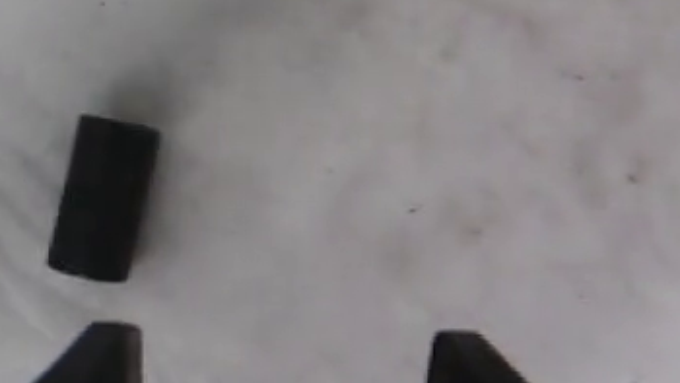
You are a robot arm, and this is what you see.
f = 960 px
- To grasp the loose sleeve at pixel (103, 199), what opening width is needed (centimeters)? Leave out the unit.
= 1.8
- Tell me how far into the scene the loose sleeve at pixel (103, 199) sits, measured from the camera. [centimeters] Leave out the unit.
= 19.6
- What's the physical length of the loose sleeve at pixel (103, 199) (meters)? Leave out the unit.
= 0.033
